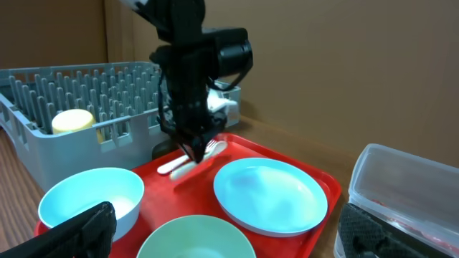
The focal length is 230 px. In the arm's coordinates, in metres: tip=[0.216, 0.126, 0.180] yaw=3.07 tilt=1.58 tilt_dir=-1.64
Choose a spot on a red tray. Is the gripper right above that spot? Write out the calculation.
Red tray: pixel (173, 201)
Spot straight below the gripper: below the picture
Offset right in the picture ≈ -0.067 m
Offset up in the picture ≈ 0.214 m
Picture right, in the arm's axes = (cos(yaw), sin(yaw)) = (cos(3.07), sin(3.07)) = (-0.997, 0.072)
Picture up, in the arm's axes = (-sin(yaw), cos(yaw)) = (-0.072, -0.997)
Move = offset right · picture right + offset up · picture up = -0.067 · (-0.997, 0.072) + 0.214 · (-0.072, -0.997) = (0.051, -0.218) m
Goal = tip + move = (0.216, 0.126) + (0.051, -0.218) = (0.267, -0.092) m
Length of the move = √(0.051² + (-0.218)²) = 0.224 m
Lined up (within 0.02 m)? 0.224 ≥ 0.02, so no
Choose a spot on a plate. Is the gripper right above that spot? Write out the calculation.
Plate: pixel (270, 196)
Spot straight below the gripper: below the picture
Offset right in the picture ≈ 0.089 m
Offset up in the picture ≈ 0.240 m
Picture right, in the arm's axes = (cos(yaw), sin(yaw)) = (cos(3.07), sin(3.07)) = (-0.997, 0.072)
Picture up, in the arm's axes = (-sin(yaw), cos(yaw)) = (-0.072, -0.997)
Move = offset right · picture right + offset up · picture up = 0.089 · (-0.997, 0.072) + 0.240 · (-0.072, -0.997) = (-0.106, -0.233) m
Goal = tip + move = (0.216, 0.126) + (-0.106, -0.233) = (0.110, -0.107) m
Length of the move = √((-0.106)² + (-0.233)²) = 0.256 m
Lined up (within 0.02 m)? 0.256 ≥ 0.02, so no
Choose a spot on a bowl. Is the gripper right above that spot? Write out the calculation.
Bowl: pixel (112, 185)
Spot straight below the gripper: below the picture
Offset right in the picture ≈ -0.157 m
Offset up in the picture ≈ 0.206 m
Picture right, in the arm's axes = (cos(yaw), sin(yaw)) = (cos(3.07), sin(3.07)) = (-0.997, 0.072)
Picture up, in the arm's axes = (-sin(yaw), cos(yaw)) = (-0.072, -0.997)
Move = offset right · picture right + offset up · picture up = -0.157 · (-0.997, 0.072) + 0.206 · (-0.072, -0.997) = (0.142, -0.217) m
Goal = tip + move = (0.216, 0.126) + (0.142, -0.217) = (0.358, -0.091) m
Length of the move = √(0.142² + (-0.217)²) = 0.259 m
Lined up (within 0.02 m)? 0.259 ≥ 0.02, so no
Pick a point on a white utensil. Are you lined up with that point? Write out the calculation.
White utensil: pixel (220, 146)
Spot straight below the gripper: below the picture
Offset right in the picture ≈ 0.000 m
Offset up in the picture ≈ 0.369 m
Picture right, in the arm's axes = (cos(yaw), sin(yaw)) = (cos(3.07), sin(3.07)) = (-0.997, 0.072)
Picture up, in the arm's axes = (-sin(yaw), cos(yaw)) = (-0.072, -0.997)
Move = offset right · picture right + offset up · picture up = 0.000 · (-0.997, 0.072) + 0.369 · (-0.072, -0.997) = (-0.027, -0.368) m
Goal = tip + move = (0.216, 0.126) + (-0.027, -0.368) = (0.189, -0.242) m
Length of the move = √((-0.027)² + (-0.368)²) = 0.369 m
Lined up (within 0.02 m)? 0.369 ≥ 0.02, so no
